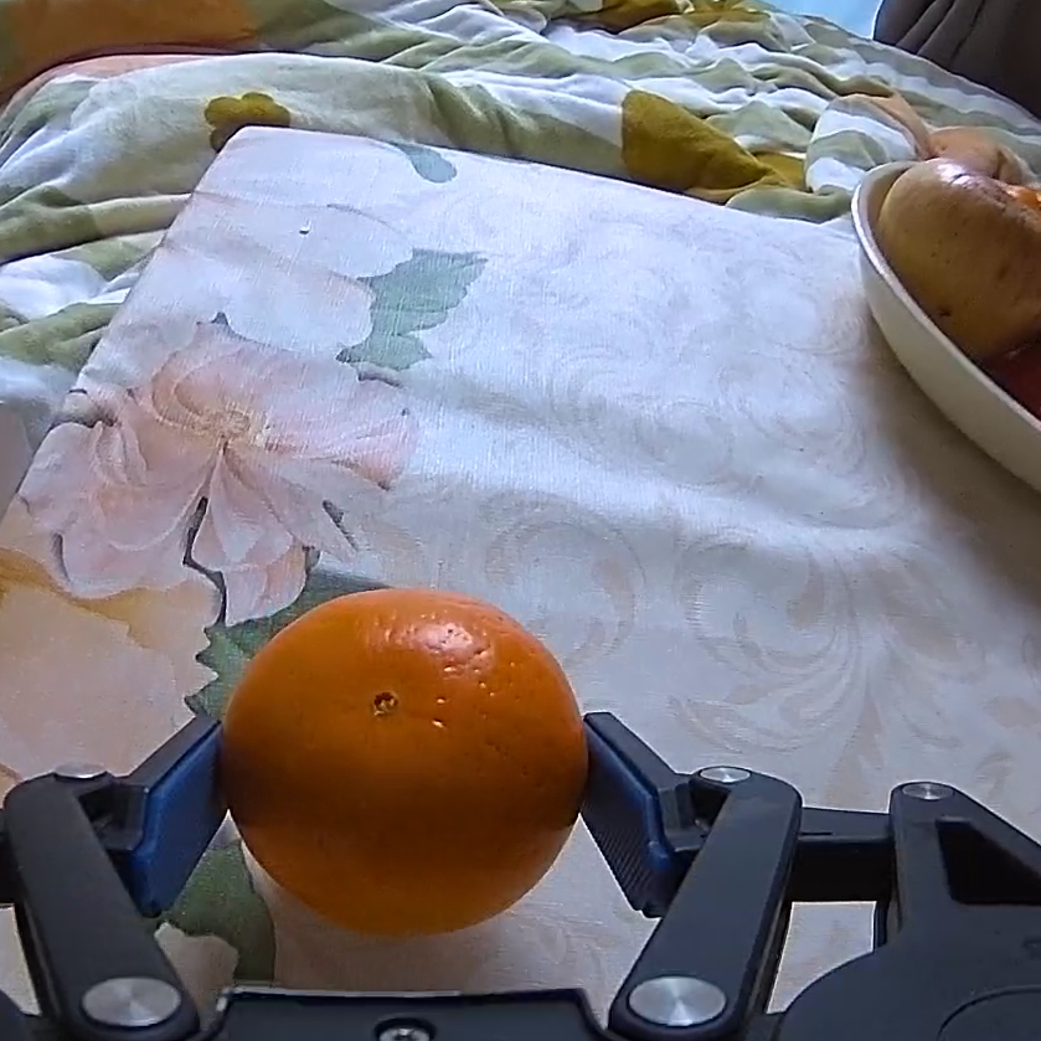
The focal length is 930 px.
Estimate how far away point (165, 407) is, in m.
0.23
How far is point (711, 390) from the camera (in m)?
0.26
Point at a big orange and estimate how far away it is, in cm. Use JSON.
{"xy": [405, 763], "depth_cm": 11.9}
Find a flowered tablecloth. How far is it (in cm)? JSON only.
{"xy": [654, 452], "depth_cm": 24.2}
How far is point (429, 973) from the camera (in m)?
0.15
